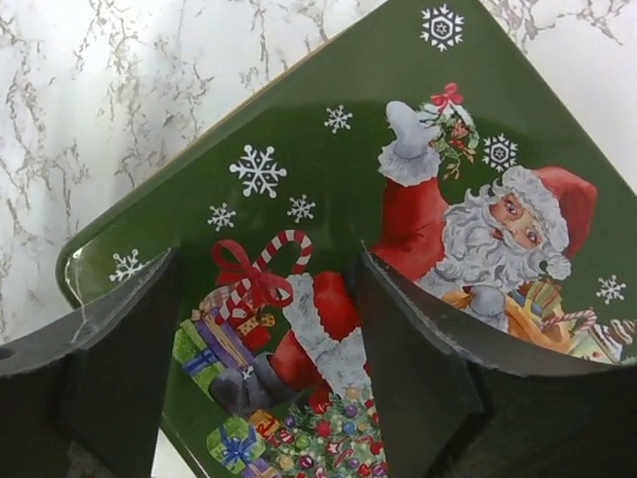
**Question:** Should the TCP slide left or right to align with the tray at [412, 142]? Answer in a sentence.
**Answer:** Horizontally, the tray is offset from the gripper to the right.

**Question:** Would moving the gripper 0.6 inches in its pointing direction leave it still before the tray? (Y/N)
**Answer:** Y.

